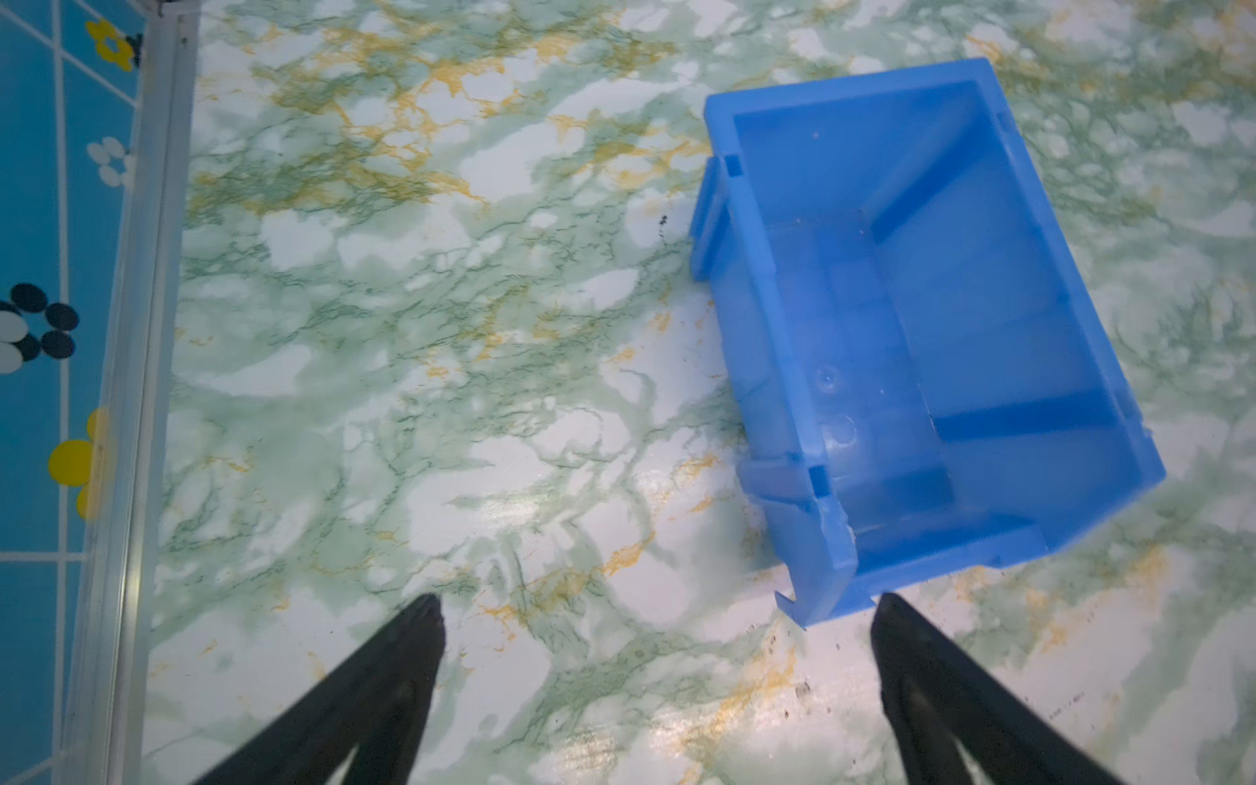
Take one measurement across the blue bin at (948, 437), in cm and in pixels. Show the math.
True size ≈ 24.1 cm
Opposite edges: (834, 79), (978, 564)
Size in the image = √((978 - 834)² + (564 - 79)²) = 506 px
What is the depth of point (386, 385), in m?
0.277
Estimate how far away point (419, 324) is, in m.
0.286
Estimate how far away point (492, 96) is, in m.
0.325
